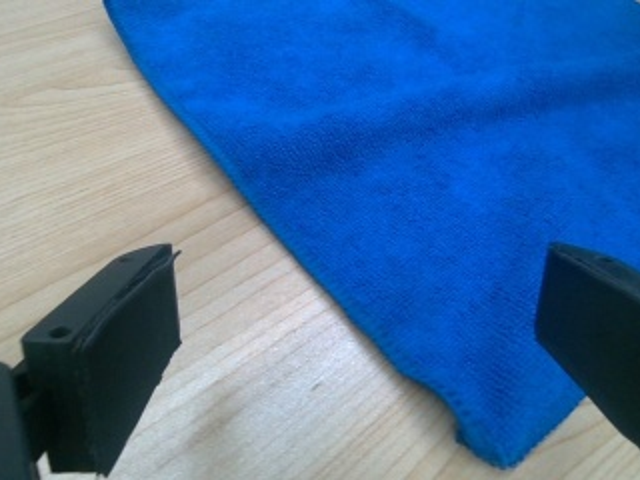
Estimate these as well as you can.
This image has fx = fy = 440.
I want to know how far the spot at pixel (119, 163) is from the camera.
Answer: Depth: 18.0 centimeters.
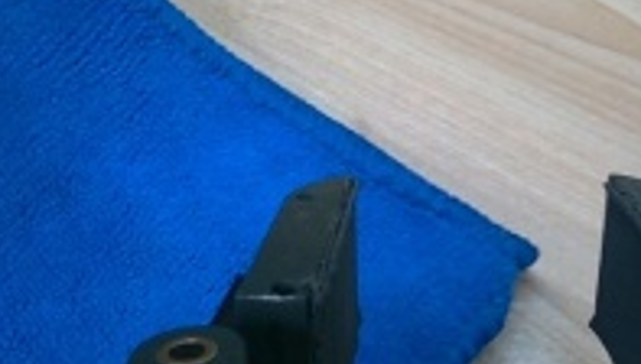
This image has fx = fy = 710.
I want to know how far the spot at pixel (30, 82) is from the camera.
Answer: Depth: 16.1 centimeters.
